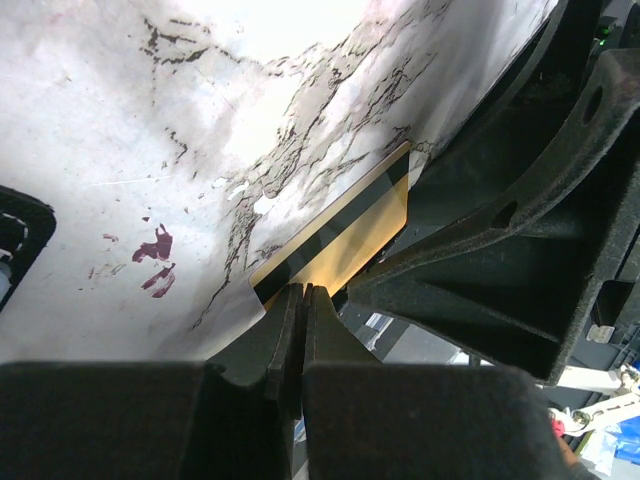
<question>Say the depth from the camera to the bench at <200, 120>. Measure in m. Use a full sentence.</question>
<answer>Seen from the camera, the bench at <200, 120> lies at a depth of 0.086m.</answer>
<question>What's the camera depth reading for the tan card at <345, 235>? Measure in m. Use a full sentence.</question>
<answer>The distance between the camera and the tan card at <345, 235> comes out to 0.163m.</answer>
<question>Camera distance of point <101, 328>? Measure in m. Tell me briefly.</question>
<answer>The z-distance from the camera to point <101, 328> is 0.096m.</answer>
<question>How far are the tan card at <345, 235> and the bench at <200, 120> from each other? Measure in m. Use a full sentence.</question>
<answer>The tan card at <345, 235> and the bench at <200, 120> sit about 0.089m from each other.</answer>
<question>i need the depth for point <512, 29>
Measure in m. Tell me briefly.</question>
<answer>From the lens, point <512, 29> is about 0.178m away.</answer>
